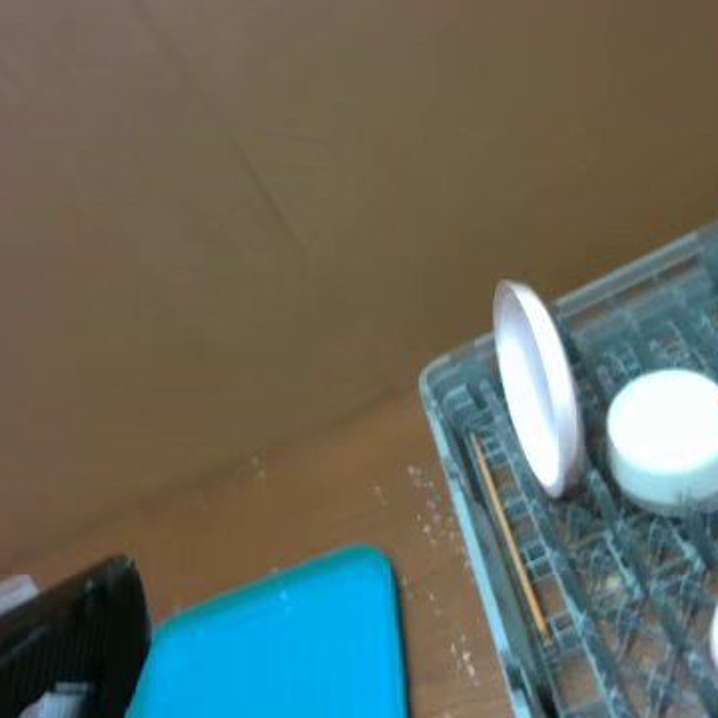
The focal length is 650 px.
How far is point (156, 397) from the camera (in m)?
0.785
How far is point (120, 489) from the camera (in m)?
0.875
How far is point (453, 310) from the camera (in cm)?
76.6
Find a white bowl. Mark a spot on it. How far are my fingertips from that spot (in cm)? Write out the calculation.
Where the fingertips would meet: at (451, 594), depth ≈ 9.5 cm
White bowl: at (673, 427), depth ≈ 51.1 cm
Forward = object depth - fingertip depth = 51.1 - 9.5 = 41.6 cm
Right of the fingertips ≈ 17.4 cm
Down from the fingertips ≈ 2.1 cm
Distance = sqrt(forward^2 + right^2 + down^2) = sqrt(41.6^2 + 17.4^2 + 2.1^2) = 45.1 cm
